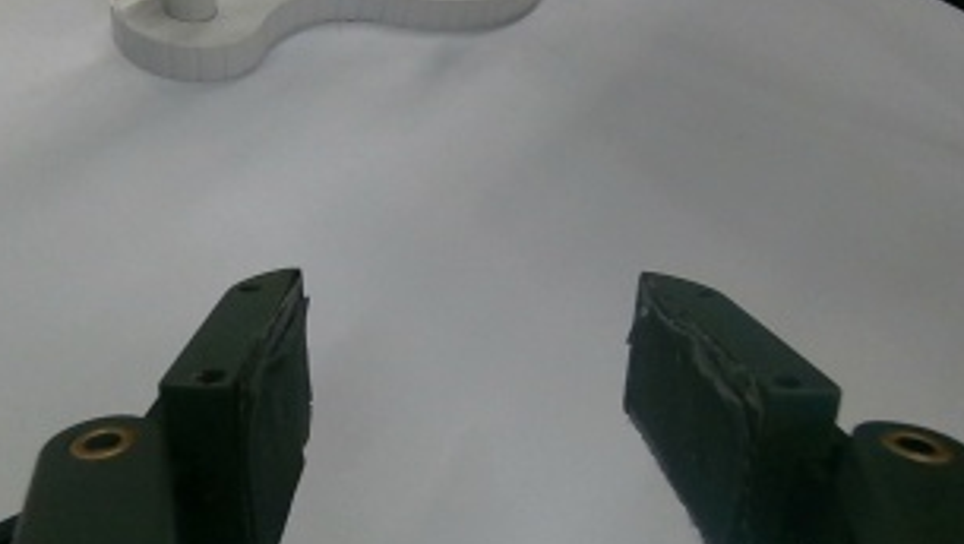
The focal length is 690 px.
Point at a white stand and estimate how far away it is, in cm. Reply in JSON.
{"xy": [200, 26], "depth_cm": 26.3}
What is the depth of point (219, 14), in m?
0.269
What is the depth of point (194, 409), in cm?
7.7
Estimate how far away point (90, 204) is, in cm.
22.1
